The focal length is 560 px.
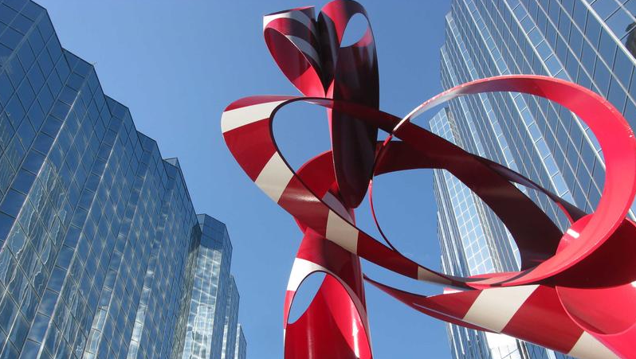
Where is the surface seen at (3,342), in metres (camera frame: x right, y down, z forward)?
(-12.08, 6.28, 21.47)

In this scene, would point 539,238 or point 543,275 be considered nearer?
point 543,275

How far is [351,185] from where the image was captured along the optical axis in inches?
431

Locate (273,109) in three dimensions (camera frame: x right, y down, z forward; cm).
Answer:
(-76, -120, 956)

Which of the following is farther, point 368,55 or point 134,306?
point 134,306

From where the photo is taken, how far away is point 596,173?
21.4 m

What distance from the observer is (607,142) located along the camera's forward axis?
8.19 metres

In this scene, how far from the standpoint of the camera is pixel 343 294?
33.6 ft

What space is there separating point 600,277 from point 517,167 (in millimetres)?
27940

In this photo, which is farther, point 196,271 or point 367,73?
point 196,271

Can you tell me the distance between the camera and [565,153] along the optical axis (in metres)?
25.4

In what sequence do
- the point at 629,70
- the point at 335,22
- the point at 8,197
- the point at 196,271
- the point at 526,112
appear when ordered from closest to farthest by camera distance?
the point at 335,22 → the point at 629,70 → the point at 8,197 → the point at 526,112 → the point at 196,271

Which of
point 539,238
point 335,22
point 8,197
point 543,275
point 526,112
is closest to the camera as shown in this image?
point 543,275

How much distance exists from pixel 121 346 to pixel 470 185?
28.7 metres

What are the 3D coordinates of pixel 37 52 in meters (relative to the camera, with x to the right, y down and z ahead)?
(-14.13, -6.42, 28.12)

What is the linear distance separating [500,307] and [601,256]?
1732 millimetres

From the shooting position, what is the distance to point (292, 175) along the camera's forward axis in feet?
30.4

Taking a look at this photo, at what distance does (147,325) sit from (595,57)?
32.1 m

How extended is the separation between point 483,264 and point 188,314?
29.0 metres

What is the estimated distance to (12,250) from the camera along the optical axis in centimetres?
2267

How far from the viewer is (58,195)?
92.2 ft

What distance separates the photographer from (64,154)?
29.1 metres

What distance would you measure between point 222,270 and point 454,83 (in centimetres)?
3100
